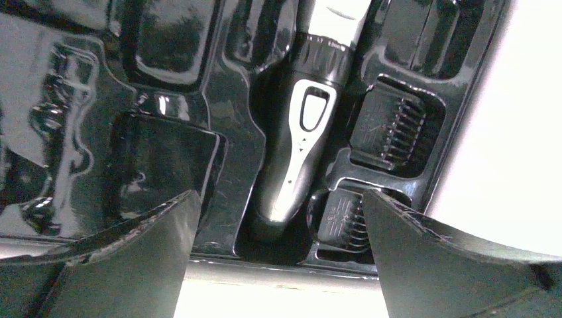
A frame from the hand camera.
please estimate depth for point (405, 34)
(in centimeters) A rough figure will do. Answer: 16
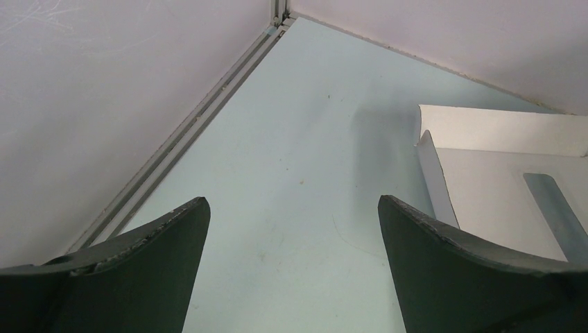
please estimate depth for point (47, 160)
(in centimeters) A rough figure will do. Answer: 32
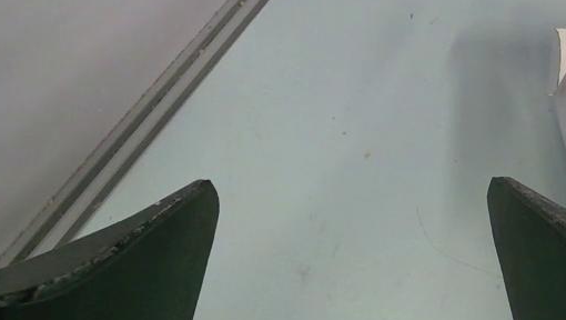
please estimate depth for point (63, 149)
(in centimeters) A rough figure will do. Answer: 45
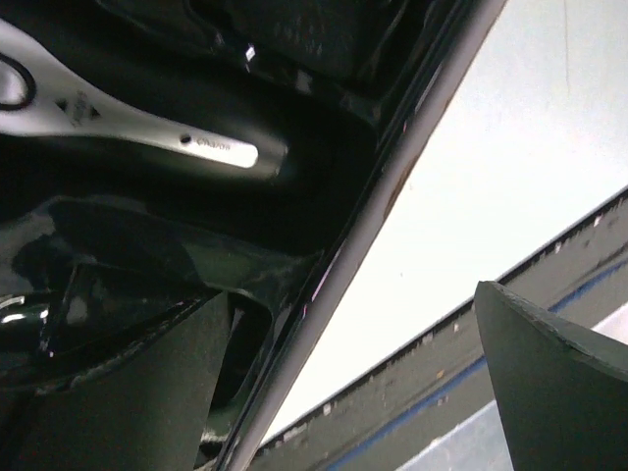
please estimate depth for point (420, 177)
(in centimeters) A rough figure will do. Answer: 19
